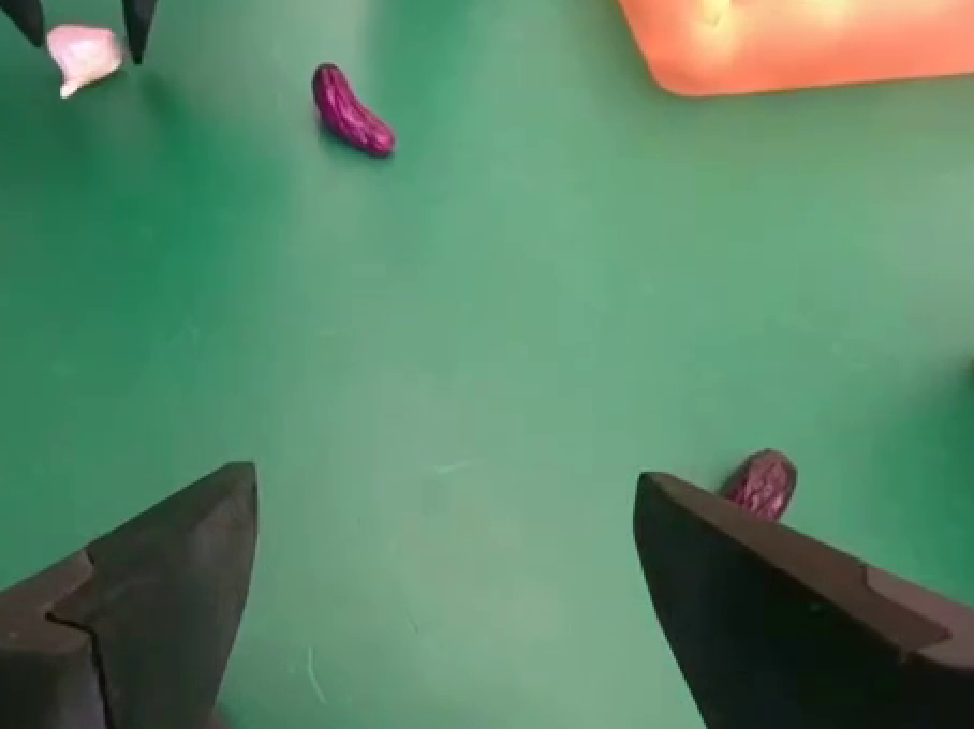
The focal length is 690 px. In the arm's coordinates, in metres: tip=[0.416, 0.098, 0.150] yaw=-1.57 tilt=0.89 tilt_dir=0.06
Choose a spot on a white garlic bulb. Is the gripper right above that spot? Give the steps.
White garlic bulb: at (82, 48)
Spot straight below the gripper: (450, 645)
Error right in the image ≈ -0.180 m
Error up in the image ≈ 0.286 m
Image right, in the arm's axes = (cos(yaw), sin(yaw)) = (cos(-1.57), sin(-1.57)) = (0.001, -1.000)
Image up, in the arm's axes = (-sin(yaw), cos(yaw)) = (1.000, 0.001)
Move = error right × image right + error up × image up = -0.180 × (0.001, -1.000) + 0.286 × (1.000, 0.001) = (0.286, 0.180) m
New position = tip + move = (0.416, 0.098) + (0.286, 0.180) = (0.702, 0.278) m
Length of the move = √(0.286² + 0.180²) = 0.338 m
Lined up (within 0.02 m)? 0.338 ≥ 0.02, so no
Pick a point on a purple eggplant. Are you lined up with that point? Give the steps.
Purple eggplant: at (346, 114)
Spot straight below the gripper: (450, 645)
Error right in the image ≈ -0.043 m
Error up in the image ≈ 0.245 m
Image right, in the arm's axes = (cos(yaw), sin(yaw)) = (cos(-1.57), sin(-1.57)) = (0.001, -1.000)
Image up, in the arm's axes = (-sin(yaw), cos(yaw)) = (1.000, 0.001)
Move = error right × image right + error up × image up = -0.043 × (0.001, -1.000) + 0.245 × (1.000, 0.001) = (0.245, 0.043) m
New position = tip + move = (0.416, 0.098) + (0.245, 0.043) = (0.661, 0.141) m
Length of the move = √(0.245² + 0.043²) = 0.249 m
Lined up (within 0.02 m)? 0.249 ≥ 0.02, so no
